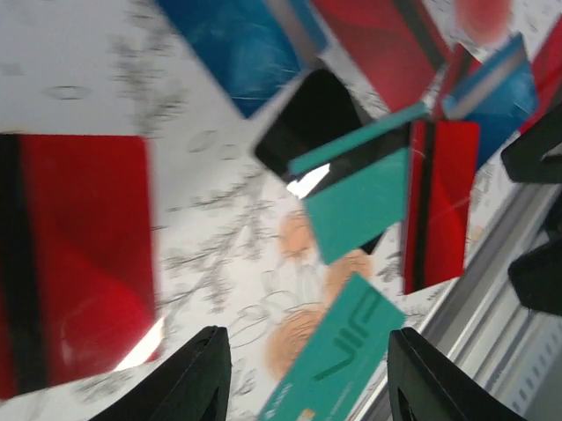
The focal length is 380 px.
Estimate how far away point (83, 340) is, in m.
0.133
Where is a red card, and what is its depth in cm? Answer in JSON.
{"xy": [56, 187], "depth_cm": 12.2}
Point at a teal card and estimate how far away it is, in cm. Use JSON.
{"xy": [316, 394], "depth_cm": 19.4}
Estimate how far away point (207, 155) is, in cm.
14.6
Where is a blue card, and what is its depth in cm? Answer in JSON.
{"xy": [256, 39], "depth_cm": 14.9}
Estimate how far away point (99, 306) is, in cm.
13.4
